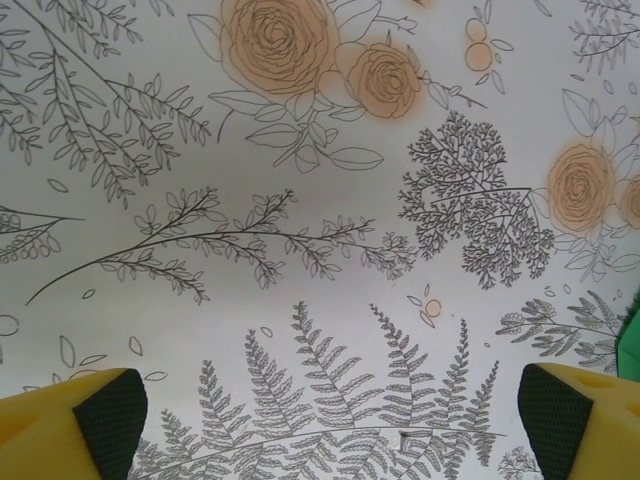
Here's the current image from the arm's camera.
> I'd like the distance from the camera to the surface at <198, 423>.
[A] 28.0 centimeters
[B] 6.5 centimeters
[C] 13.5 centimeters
C
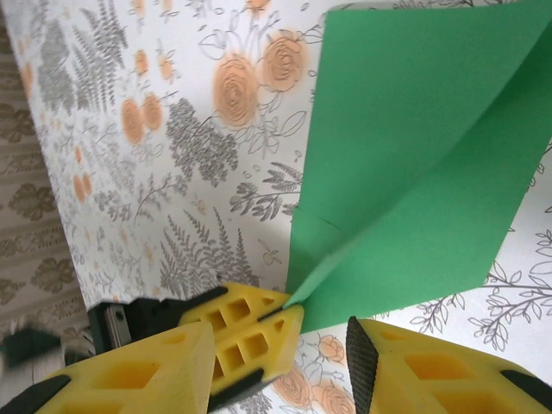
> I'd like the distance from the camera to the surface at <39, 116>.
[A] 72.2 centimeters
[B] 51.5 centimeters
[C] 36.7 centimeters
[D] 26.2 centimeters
B
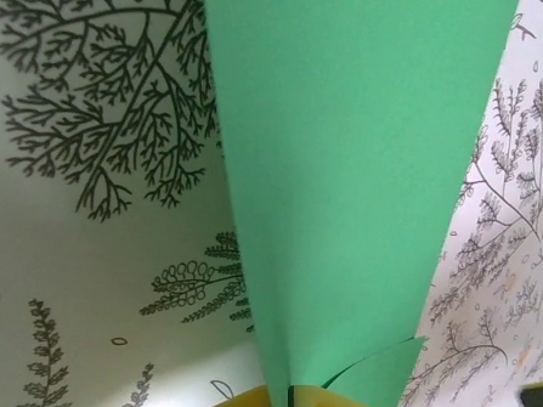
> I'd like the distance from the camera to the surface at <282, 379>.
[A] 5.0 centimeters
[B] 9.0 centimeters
B
